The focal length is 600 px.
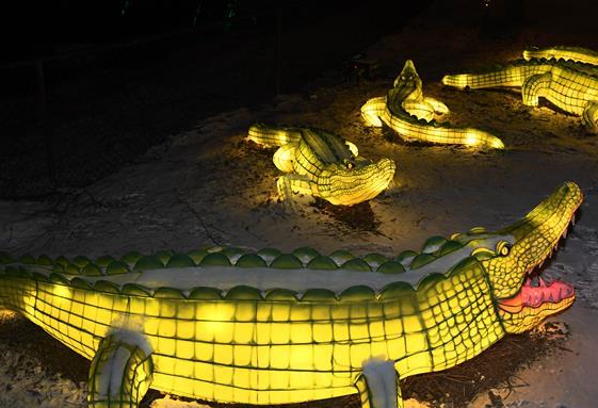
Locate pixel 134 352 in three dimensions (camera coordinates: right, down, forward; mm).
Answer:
(-797, 723, 3039)

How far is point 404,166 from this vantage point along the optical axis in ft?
20.3

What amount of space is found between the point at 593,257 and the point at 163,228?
11.3 feet

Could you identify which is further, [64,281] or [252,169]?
[252,169]

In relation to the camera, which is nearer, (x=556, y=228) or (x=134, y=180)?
(x=556, y=228)

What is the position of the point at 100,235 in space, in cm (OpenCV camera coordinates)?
(-163, 26, 513)

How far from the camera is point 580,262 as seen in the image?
4.43 m

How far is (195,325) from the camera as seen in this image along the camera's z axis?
119 inches

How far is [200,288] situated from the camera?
3.06m

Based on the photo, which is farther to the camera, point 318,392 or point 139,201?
point 139,201

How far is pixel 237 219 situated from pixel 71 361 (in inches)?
75.3

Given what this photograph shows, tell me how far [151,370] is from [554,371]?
2255 millimetres

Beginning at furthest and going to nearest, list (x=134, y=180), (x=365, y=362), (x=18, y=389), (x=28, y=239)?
1. (x=134, y=180)
2. (x=28, y=239)
3. (x=18, y=389)
4. (x=365, y=362)

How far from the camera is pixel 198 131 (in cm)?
739

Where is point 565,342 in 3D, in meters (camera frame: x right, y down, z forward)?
(1.65, 0.86, 3.66)

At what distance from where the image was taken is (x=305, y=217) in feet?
17.3

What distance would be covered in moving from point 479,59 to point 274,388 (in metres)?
8.63

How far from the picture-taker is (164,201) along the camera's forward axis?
560cm

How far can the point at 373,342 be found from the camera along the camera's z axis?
9.77 feet

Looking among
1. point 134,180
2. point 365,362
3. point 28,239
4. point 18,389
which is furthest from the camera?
point 134,180

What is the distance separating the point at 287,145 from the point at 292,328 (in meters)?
3.25

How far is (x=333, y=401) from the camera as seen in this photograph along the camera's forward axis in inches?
131

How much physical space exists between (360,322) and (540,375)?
1.25 metres
